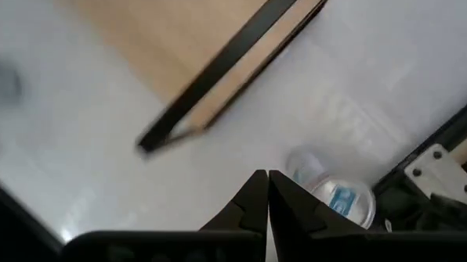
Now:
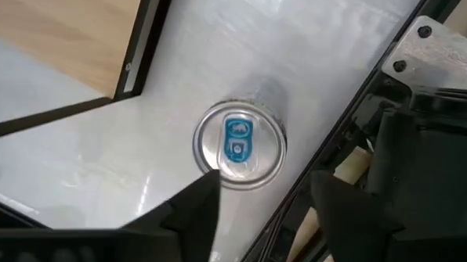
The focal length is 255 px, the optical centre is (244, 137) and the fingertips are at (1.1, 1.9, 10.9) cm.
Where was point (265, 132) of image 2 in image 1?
[360, 203]
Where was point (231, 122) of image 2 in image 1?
[340, 188]
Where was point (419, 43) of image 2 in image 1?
[433, 162]
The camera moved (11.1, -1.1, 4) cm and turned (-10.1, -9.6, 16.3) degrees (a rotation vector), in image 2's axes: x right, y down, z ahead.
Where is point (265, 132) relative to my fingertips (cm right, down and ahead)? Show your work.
Match in image 1: (360, 203)
Lens distortion: small
Without the rotation = (360, 203) rotated by (10.1, 9.6, -16.3) degrees = (422, 117)
Disparity in x = 422 - 265 = 157 px
Pixels from centre = 422 - 244 = 178 px
Depth = (focal length * move right - pixels from centre * move ahead) / disparity = (255 * 11.1 - 178 * 4) / 157 = (2830.5 - 712) / 157 = 2118.5 / 157 = 13.5 cm
Right of the camera = (x - centre x) * depth / focal length = (265 - 244) * 13.5 / 255 = 1.1 cm
Down from the camera = (y - centre y) * depth / focal length = (132 - 137) * 13.5 / 255 = -0.3 cm
Offset = (right, down, depth) - fingertips = (1.1, -0.3, 13.5) - (1.1, 1.9, 10.9) = (0.0, -2.2, 2.6) cm
Between the fingers? no
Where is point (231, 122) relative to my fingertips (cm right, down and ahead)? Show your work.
Match in image 1: (340, 188)
Lens distortion: small
Without the rotation = (340, 188) rotated by (10.1, 9.6, -16.3) degrees = (396, 108)
Disparity in x = 396 - 231 = 165 px
Pixels from centre = 396 - 244 = 152 px
Depth = (focal length * move right - pixels from centre * move ahead) / disparity = (255 * 11.1 - 152 * 4) / 165 = (2830.5 - 608) / 165 = 2222.5 / 165 = 13.5 cm
Right of the camera = (x - centre x) * depth / focal length = (231 - 244) * 13.5 / 255 = -0.7 cm
Down from the camera = (y - centre y) * depth / focal length = (122 - 137) * 13.5 / 255 = -0.8 cm
Offset = (right, down, depth) - fingertips = (-0.7, -0.8, 13.5) - (1.1, 1.9, 10.9) = (-1.8, -2.7, 2.6) cm
Between the fingers? no
